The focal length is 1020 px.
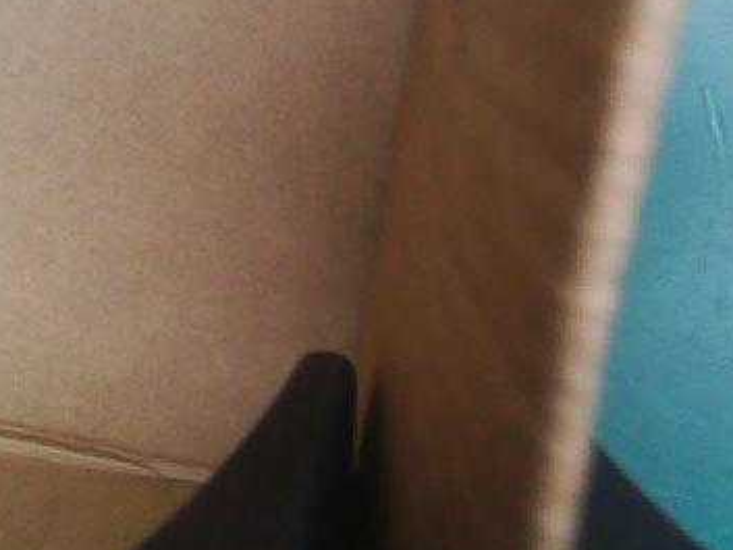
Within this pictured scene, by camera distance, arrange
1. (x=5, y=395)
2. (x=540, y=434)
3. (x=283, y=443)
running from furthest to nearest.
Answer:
(x=5, y=395), (x=283, y=443), (x=540, y=434)

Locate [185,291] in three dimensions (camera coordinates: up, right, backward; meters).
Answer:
(-0.003, -0.029, -0.168)

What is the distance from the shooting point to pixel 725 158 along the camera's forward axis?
15.2 cm

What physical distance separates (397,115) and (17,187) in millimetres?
62

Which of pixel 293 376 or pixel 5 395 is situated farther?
pixel 5 395

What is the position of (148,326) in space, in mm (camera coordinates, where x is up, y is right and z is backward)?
(-8, -35, -171)

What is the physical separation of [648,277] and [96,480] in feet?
0.320

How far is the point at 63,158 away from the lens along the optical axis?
0.530 feet

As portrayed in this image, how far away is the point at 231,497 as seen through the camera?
8.9 centimetres

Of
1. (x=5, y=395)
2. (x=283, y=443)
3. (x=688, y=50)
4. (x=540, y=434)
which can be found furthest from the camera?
(x=5, y=395)

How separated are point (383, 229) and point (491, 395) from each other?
7.7 centimetres

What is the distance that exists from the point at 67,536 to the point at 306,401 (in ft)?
0.271

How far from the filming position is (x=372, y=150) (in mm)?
155

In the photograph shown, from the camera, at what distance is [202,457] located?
7.06 inches

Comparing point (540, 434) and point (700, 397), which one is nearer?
point (540, 434)

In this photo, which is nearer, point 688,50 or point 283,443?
point 283,443

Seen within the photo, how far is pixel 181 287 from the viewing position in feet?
0.550

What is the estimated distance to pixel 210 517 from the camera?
8.6cm

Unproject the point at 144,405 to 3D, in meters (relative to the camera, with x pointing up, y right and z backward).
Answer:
(-0.021, -0.037, -0.177)

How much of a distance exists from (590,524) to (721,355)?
88 millimetres

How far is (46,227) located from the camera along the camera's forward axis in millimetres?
166

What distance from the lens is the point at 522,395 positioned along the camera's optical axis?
7.2cm

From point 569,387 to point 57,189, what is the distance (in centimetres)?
11.5
